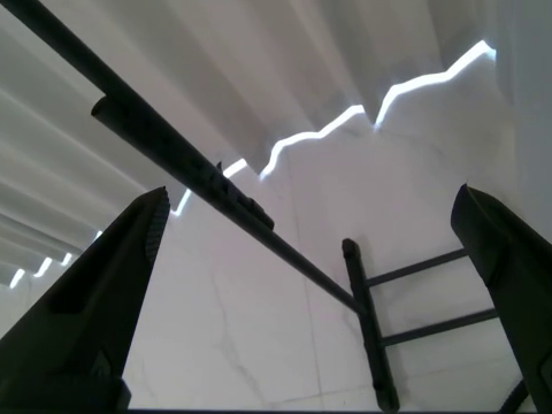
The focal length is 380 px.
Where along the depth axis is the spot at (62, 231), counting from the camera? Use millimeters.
1506
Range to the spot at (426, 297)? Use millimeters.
836
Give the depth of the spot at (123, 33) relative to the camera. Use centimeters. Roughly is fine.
90
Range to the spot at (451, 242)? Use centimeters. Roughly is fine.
87
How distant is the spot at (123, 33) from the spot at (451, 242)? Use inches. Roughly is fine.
36
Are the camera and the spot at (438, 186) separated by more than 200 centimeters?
no
